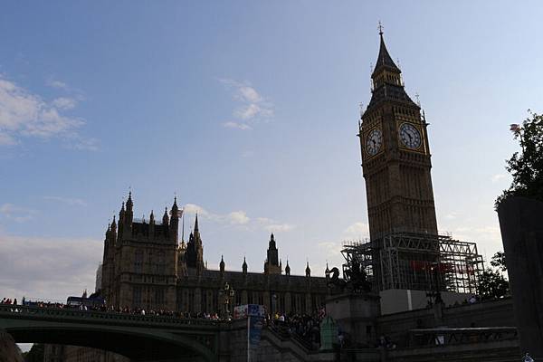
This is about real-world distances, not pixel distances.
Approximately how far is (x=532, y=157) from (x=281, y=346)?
23.0 meters

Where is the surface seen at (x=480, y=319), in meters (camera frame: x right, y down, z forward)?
(14.01, 9.33, 38.44)

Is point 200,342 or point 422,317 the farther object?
point 200,342

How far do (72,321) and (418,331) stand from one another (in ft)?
94.2

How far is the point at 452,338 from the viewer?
3925 centimetres

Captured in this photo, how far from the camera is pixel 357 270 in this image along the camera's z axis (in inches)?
1754

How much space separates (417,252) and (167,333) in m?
38.9

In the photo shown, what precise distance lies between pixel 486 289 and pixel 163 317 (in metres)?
30.6

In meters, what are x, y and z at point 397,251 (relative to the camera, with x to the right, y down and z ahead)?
(16.40, 9.11, 74.38)

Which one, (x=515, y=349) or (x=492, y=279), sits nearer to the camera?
(x=515, y=349)

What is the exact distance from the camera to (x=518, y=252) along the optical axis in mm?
10320

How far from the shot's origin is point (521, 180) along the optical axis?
1624 inches

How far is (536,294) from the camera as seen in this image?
10.0 m

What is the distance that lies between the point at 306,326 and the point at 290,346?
5317 mm

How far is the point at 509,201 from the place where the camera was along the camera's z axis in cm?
1065

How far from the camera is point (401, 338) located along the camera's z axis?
4238 cm

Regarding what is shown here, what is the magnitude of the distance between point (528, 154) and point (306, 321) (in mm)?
23038

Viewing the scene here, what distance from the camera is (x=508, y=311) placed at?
3634 centimetres

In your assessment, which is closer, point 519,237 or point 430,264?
point 519,237

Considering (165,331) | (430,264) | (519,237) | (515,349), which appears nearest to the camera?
(519,237)

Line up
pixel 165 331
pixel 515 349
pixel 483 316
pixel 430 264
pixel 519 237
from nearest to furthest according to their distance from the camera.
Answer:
pixel 519 237, pixel 515 349, pixel 483 316, pixel 165 331, pixel 430 264

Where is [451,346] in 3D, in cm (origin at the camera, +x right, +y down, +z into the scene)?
(1014, 932, 3231)

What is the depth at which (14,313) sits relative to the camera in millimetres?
44281
